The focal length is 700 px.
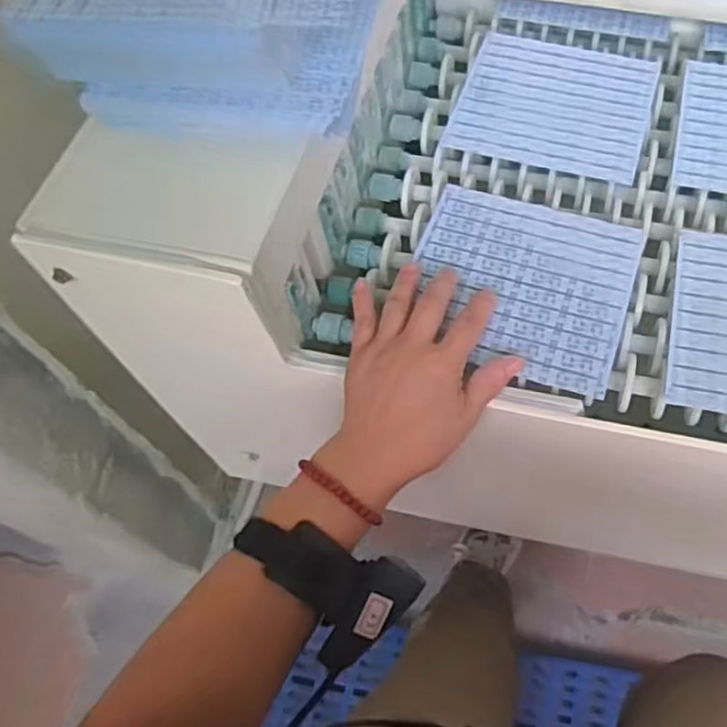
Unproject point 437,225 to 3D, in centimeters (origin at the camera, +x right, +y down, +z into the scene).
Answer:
(6.0, -10.6, 53.5)

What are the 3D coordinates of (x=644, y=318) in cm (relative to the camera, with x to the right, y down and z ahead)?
(21.0, -3.3, 49.1)

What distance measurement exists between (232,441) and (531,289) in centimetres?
34.3

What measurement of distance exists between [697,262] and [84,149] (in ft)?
1.385

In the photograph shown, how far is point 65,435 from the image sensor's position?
0.953m

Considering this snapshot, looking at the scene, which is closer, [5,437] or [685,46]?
[685,46]

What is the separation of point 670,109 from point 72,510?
1128 millimetres

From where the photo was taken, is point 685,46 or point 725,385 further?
point 685,46

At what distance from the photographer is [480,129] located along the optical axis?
1.908ft

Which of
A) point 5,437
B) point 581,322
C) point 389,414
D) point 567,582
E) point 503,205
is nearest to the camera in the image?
point 389,414

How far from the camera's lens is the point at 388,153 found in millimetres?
612

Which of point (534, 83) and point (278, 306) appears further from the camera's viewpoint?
point (534, 83)

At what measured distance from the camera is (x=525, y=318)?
0.484 metres

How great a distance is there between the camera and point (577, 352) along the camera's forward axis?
46.5 centimetres

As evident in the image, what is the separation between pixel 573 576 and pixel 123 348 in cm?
96.3

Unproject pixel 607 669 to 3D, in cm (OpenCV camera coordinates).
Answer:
(42.6, 52.9, 116.1)

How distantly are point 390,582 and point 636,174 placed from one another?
36.7cm

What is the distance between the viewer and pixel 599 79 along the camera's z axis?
59.2 cm

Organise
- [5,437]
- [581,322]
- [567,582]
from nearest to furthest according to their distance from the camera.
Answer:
[581,322]
[5,437]
[567,582]

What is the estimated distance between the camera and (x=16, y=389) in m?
0.866

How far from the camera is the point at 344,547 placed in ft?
1.394

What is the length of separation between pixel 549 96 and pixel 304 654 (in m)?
0.478

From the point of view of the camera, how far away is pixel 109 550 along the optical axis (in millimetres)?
1369
